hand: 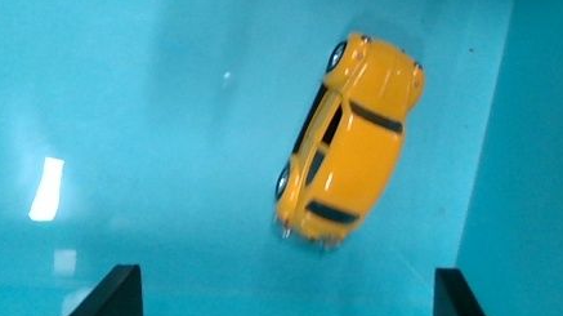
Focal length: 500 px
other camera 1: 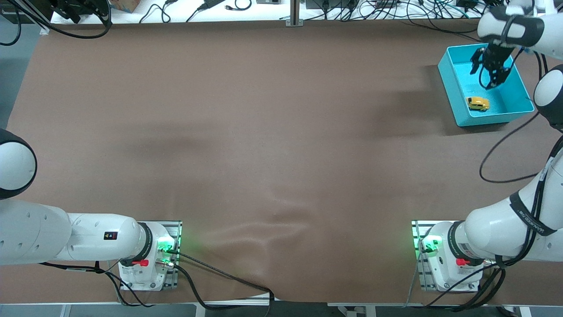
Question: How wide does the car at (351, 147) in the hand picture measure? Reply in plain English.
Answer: It's about 52 mm across.

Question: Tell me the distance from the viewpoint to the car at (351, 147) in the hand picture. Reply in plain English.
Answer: I'd say 241 mm.

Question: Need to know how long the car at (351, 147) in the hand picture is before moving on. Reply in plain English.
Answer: close to 110 mm

